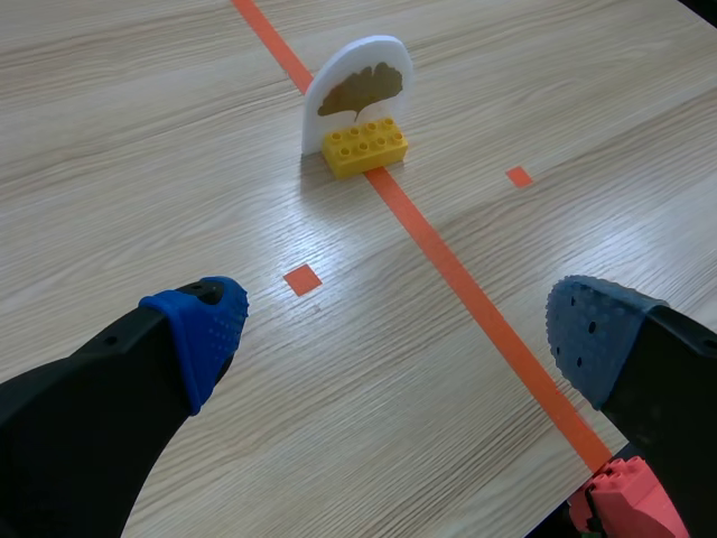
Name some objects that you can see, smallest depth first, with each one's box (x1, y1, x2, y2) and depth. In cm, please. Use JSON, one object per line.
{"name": "red toy brick", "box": [569, 456, 688, 538], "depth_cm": 24.7}
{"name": "yellow toy brick", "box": [322, 118, 408, 179], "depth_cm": 35.1}

